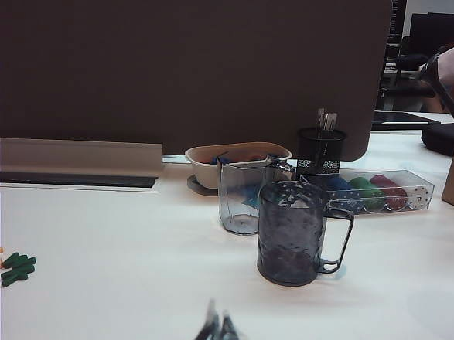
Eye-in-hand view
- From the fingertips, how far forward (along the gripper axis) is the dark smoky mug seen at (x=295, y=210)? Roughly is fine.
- Approximately 9 inches
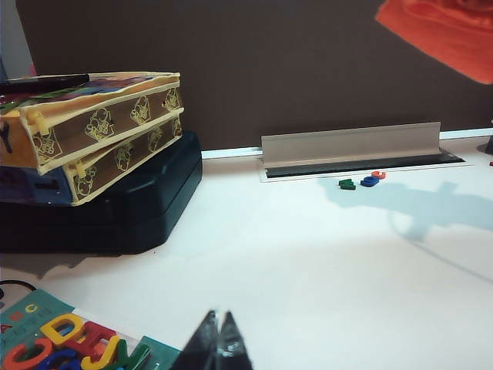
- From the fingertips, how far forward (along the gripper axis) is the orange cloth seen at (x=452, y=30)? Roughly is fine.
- Approximately 14 inches
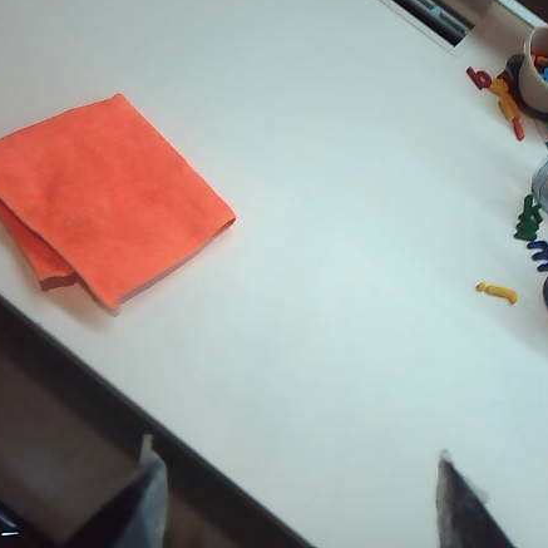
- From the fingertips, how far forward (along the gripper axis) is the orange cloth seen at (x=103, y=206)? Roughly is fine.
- Approximately 13 inches
